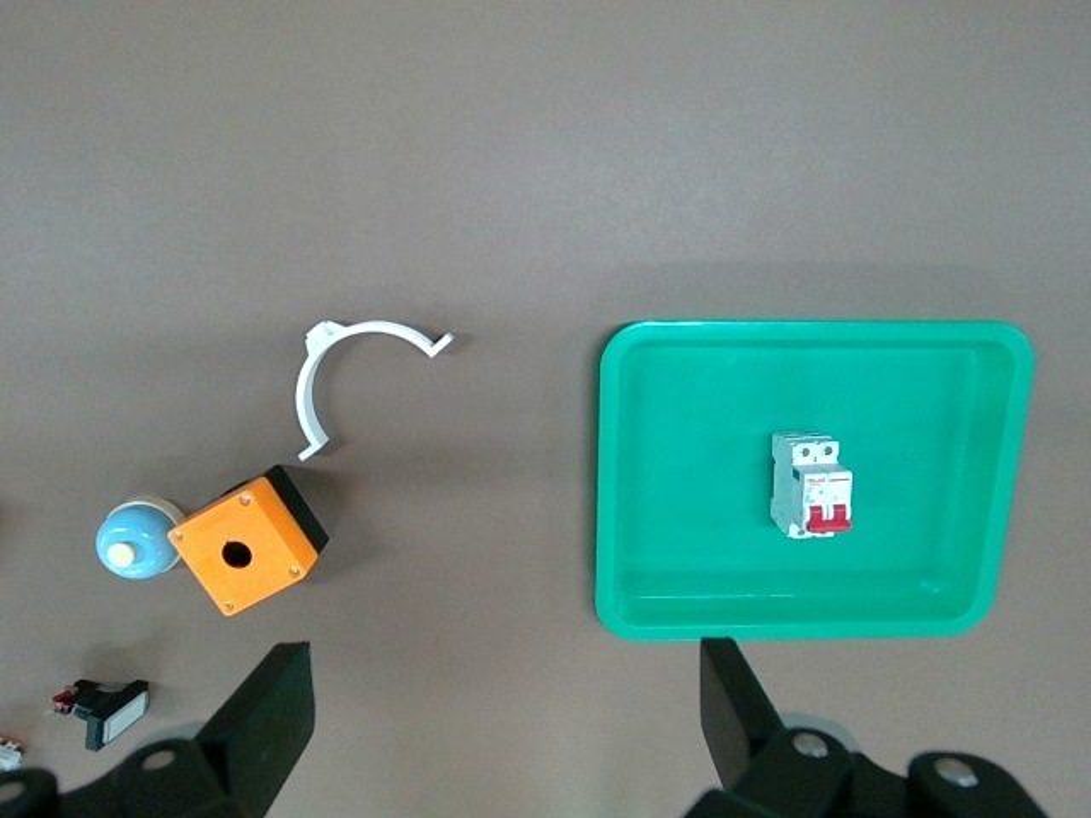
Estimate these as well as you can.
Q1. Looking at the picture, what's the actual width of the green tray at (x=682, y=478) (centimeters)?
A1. 32.9 centimetres

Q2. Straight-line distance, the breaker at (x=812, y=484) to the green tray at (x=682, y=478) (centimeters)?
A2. 10.4 centimetres

